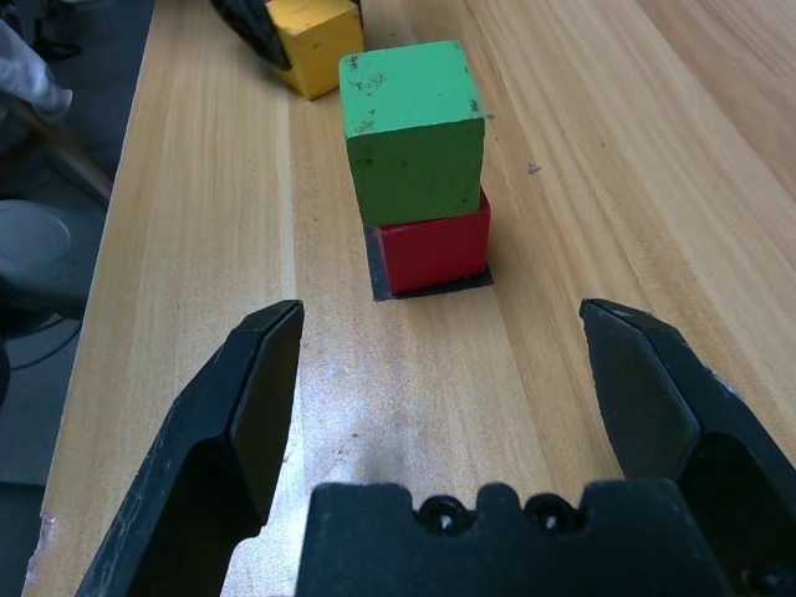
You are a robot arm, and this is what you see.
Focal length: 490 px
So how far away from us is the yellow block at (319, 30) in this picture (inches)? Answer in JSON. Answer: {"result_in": 9.7}
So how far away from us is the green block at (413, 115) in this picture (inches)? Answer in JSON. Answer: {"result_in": 5.4}
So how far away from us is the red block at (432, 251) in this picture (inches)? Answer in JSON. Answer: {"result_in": 7.1}
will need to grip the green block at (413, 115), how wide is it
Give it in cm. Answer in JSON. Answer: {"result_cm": 3.9}
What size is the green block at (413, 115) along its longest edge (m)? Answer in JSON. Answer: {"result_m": 0.054}
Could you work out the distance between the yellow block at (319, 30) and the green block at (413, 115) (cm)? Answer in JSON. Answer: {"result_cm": 14.2}
